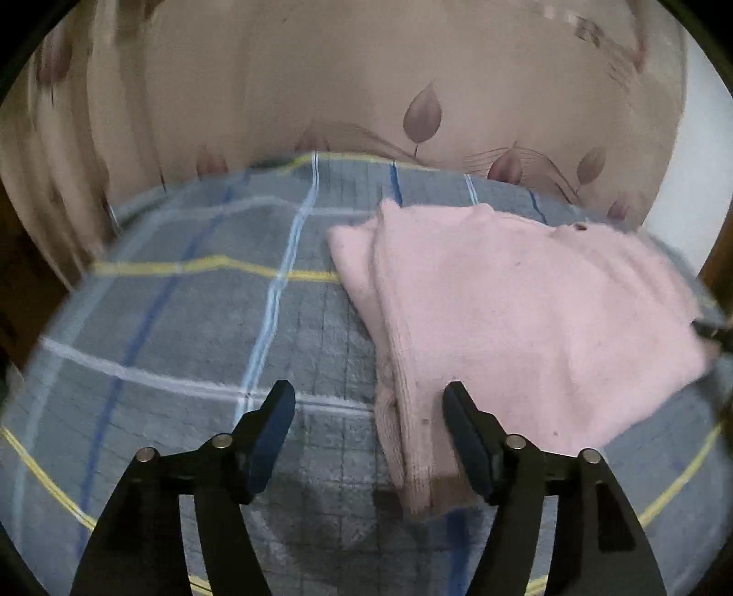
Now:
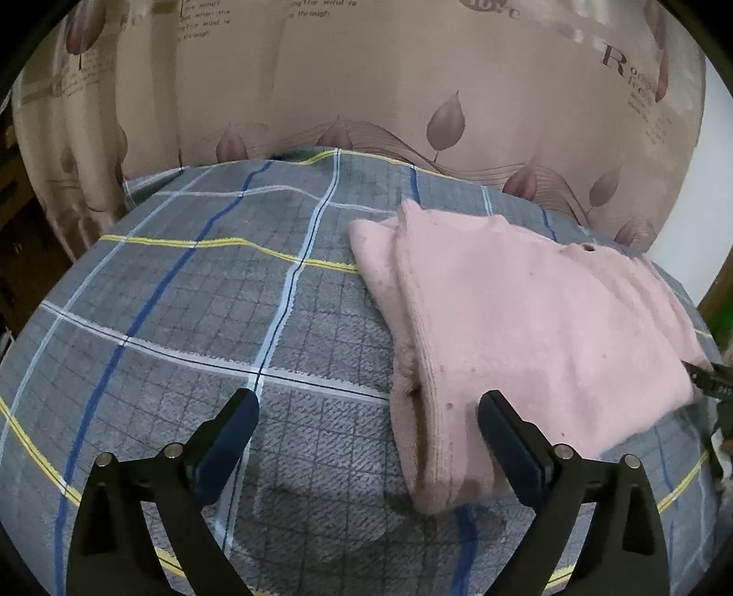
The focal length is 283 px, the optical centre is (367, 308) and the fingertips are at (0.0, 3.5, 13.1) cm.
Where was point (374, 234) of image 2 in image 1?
[352, 240]
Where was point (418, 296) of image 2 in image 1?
[395, 301]
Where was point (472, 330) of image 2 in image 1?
[455, 332]
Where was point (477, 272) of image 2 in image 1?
[459, 268]
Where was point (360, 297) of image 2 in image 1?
[343, 307]
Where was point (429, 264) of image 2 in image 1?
[409, 266]
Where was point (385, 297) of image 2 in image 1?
[366, 305]
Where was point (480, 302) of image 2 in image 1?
[463, 300]
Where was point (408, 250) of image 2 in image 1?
[386, 253]
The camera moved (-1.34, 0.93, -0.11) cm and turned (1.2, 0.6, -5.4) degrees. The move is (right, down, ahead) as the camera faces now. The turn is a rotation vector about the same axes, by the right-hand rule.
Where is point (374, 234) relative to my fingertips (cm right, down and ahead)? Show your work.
Match in image 1: (352, 240)
Lens distortion: small
Corrected for the turn = (352, 240) rotated by (-1.2, -0.6, 5.4) degrees = (355, 245)
Disparity in x = 355 − 374 = -19 px
Pixels from centre = 355 − 367 = -12 px
Depth = (focal length × move right − pixels from centre × move ahead) / disparity = (283 × (-1.34) − (-12) × (-0.11)) / (-19) = (-379.22 − 1.32) / (-19) = -380.54 / (-19) = 20.0 cm
Right of the camera = (x − centre x) × depth / focal length = (374 − 367) × 20.0 / 283 = 0.5 cm
Down from the camera = (y − centre y) × depth / focal length = (234 − 308) × 20.0 / 283 = -5.2 cm
From the fingertips = (right, down, depth) − fingertips = (0.5, -5.2, 20.0) − (0.0, 3.5, 13.1) = (0.5, -8.7, 6.9) cm
Between the fingers? no
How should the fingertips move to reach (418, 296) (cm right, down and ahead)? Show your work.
Match in image 1: (395, 301)
Lens distortion: small
Corrected for the turn = (395, 301) rotated by (-1.2, -0.6, 5.4) degrees = (392, 309)
Disparity in x = 392 − 418 = -26 px
Pixels from centre = 392 − 367 = 25 px
Depth = (focal length × move right − pixels from centre × move ahead) / disparity = (283 × (-1.34) − 25 × (-0.11)) / (-26) = (-379.22 − (-2.75)) / (-26) = -376.47 / (-26) = 14.5 cm
Right of the camera = (x − centre x) × depth / focal length = (418 − 367) × 14.5 / 283 = 2.6 cm
Down from the camera = (y − centre y) × depth / focal length = (296 − 308) × 14.5 / 283 = -0.6 cm
From the fingertips = (right, down, depth) − fingertips = (2.6, -0.6, 14.5) − (0.0, 3.5, 13.1) = (2.6, -4.1, 1.4) cm
Between the fingers? no
